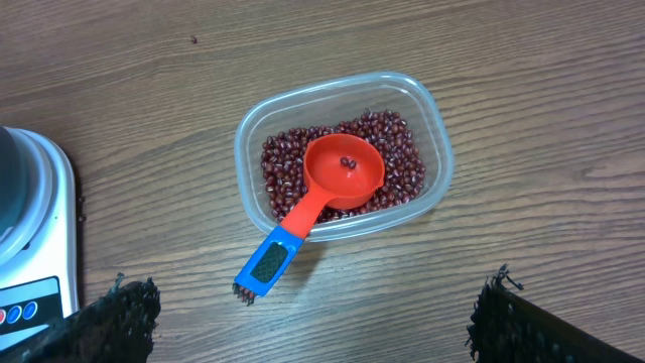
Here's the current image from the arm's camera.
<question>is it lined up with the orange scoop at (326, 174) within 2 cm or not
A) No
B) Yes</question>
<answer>A</answer>
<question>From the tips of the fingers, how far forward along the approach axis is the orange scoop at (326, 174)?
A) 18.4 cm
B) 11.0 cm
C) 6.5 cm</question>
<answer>A</answer>
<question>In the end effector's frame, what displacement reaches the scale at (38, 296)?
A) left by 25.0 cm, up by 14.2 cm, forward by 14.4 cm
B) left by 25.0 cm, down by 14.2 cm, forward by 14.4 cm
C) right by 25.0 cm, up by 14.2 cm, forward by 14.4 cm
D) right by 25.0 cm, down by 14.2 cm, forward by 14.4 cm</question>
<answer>B</answer>
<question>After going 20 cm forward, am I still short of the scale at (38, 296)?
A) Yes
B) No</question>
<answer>B</answer>
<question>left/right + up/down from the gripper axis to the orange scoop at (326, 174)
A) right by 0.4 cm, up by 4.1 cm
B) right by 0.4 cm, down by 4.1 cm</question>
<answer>B</answer>
